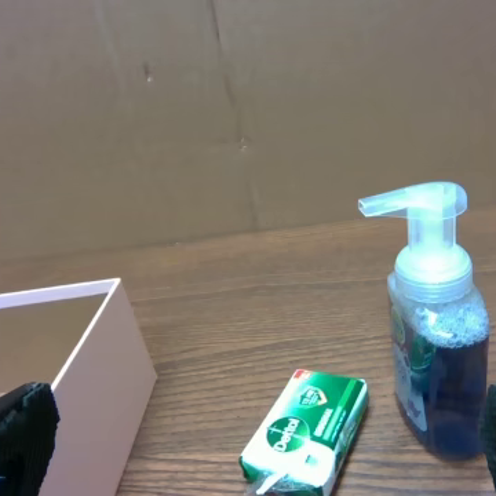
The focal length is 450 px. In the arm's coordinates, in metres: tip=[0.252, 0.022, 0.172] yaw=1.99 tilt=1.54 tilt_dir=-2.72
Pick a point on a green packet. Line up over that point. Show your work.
Green packet: pixel (291, 459)
Going straight down, the gripper lands: below the picture
Gap right in the picture ≈ -0.011 m
Gap up in the picture ≈ 0.113 m
Picture right, in the arm's axes = (cos(yaw), sin(yaw)) = (cos(1.99), sin(1.99)) = (-0.407, 0.913)
Picture up, in the arm's axes = (-sin(yaw), cos(yaw)) = (-0.913, -0.407)
Move = gap right · picture right + gap up · picture up = -0.011 · (-0.407, 0.913) + 0.113 · (-0.913, -0.407) = (-0.099, -0.056) m
New position = tip + move = (0.252, 0.022) + (-0.099, -0.056) = (0.153, -0.034) m
Distance to move = √((-0.099)² + (-0.056)²) = 0.114 m
Lined up before the move (within 0.02 m)? 0.114 ≥ 0.02, so no
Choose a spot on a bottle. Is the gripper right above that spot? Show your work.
Bottle: pixel (436, 301)
Going straight down, the gripper lands: below the picture
Gap right in the picture ≈ 0.079 m
Gap up in the picture ≈ 0.128 m
Picture right, in the arm's axes = (cos(yaw), sin(yaw)) = (cos(1.99), sin(1.99)) = (-0.407, 0.913)
Picture up, in the arm's axes = (-sin(yaw), cos(yaw)) = (-0.913, -0.407)
Move = gap right · picture right + gap up · picture up = 0.079 · (-0.407, 0.913) + 0.128 · (-0.913, -0.407) = (-0.149, 0.020) m
New position = tip + move = (0.252, 0.022) + (-0.149, 0.020) = (0.103, 0.042) m
Distance to move = √((-0.149)² + 0.020²) = 0.150 m
Lined up (within 0.02 m)? 0.150 ≥ 0.02, so no
